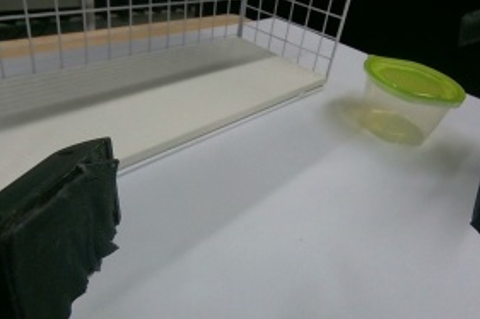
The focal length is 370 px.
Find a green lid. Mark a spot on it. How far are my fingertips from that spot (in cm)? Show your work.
Where the fingertips would meet: pixel (293, 166), depth ≈ 11.4 cm
Green lid: pixel (405, 77), depth ≈ 40.2 cm
Forward = object depth − fingertip depth = 40.2 − 11.4 = 28.8 cm
Right of the fingertips ≈ 14.7 cm
Down from the fingertips ≈ -7.8 cm
Straight-line distance = √(forward² + right² + down²) = √(28.8² + 14.7² + (-7.8)²) = 33.3 cm
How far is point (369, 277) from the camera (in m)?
0.24
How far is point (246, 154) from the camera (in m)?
0.33
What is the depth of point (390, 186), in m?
0.32
